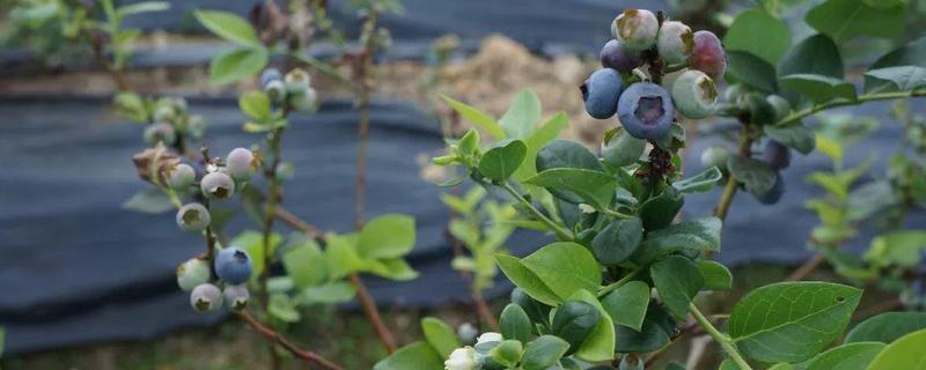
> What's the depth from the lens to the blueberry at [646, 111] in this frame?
~0.318 meters.
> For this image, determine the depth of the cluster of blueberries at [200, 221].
~0.404 meters.
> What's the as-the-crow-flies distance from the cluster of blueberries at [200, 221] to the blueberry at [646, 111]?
~0.155 meters.
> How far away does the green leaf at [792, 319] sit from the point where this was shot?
~0.343 meters.
